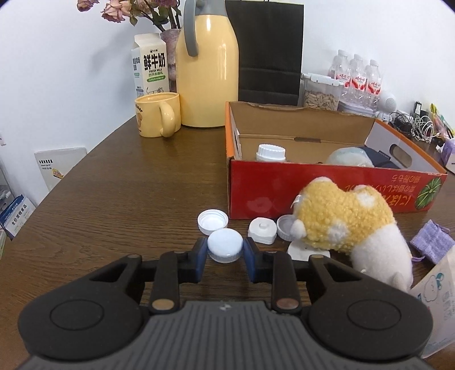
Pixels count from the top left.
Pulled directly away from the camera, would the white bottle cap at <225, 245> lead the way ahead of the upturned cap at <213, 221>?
No.
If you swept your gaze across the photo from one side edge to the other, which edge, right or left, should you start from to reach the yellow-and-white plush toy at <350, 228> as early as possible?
Right.
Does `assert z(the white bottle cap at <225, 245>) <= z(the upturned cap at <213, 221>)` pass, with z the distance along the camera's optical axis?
Yes.
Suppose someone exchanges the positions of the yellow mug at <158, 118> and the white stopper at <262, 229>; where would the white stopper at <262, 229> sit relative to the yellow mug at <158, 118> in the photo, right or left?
Left.
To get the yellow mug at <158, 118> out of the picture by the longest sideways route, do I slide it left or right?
Right.
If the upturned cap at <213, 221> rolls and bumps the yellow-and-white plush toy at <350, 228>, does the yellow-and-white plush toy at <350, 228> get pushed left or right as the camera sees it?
Right.
